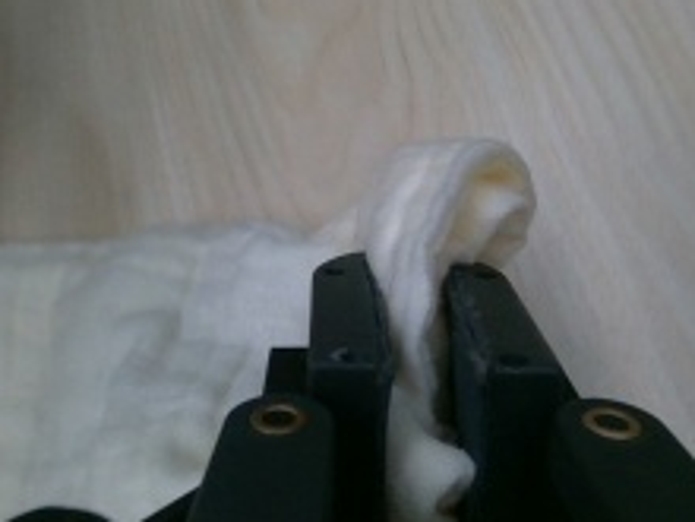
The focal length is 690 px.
* **the cloth @ [58, 355] range from camera (mm):** 115
* **point [156, 302] depth (from camera) (mm):** 115
* **nearer to lens (point [465, 466] / point [175, 333]):** point [465, 466]
* **point [598, 45]/point [687, 330] farther from lens:** point [598, 45]
* **closer one (point [488, 412], point [55, 200]):** point [488, 412]
* **the cloth @ [58, 355] distance from point [55, 200] (mm):** 52
